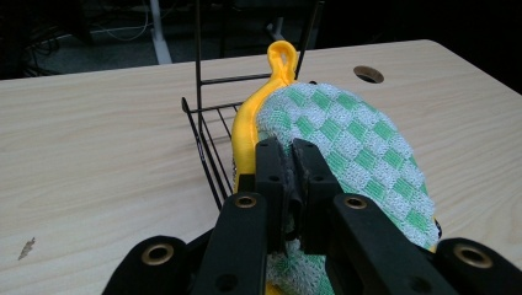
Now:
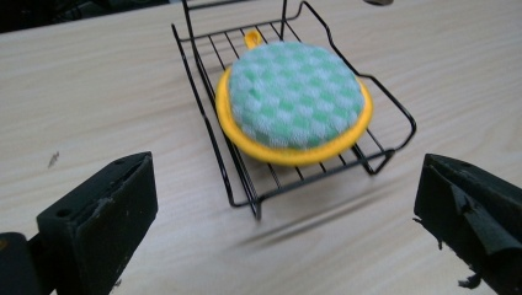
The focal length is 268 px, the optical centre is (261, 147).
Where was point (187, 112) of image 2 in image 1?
[191, 189]
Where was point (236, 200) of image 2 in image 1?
out of view
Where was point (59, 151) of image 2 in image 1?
[36, 237]
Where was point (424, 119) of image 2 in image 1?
hidden
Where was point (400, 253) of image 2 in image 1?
out of view
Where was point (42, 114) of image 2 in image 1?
[17, 186]
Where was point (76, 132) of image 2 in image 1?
[60, 210]
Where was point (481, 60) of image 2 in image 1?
[468, 144]
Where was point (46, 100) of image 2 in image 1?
[24, 167]
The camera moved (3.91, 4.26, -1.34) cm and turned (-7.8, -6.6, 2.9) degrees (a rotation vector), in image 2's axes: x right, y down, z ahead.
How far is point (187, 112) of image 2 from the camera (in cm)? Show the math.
In image 1: (191, 189)
Lens distortion: small
Without the rotation = (191, 189) rotated by (7.8, 6.6, -2.9) degrees = (225, 154)
Disparity in y = 154 - 112 = 42 px
Pixels from centre = 154 - 147 = 7 px
Depth = (focal length * move down - pixels from centre * move ahead) / disparity = (268 * 4.26 - 7 * (-1.34)) / 42 = (1141.68 - (-9.38)) / 42 = 1151.06 / 42 = 27.4 cm
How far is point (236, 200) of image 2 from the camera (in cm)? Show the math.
In image 1: out of view, so can't triangulate
Depth ~ 21.6 cm
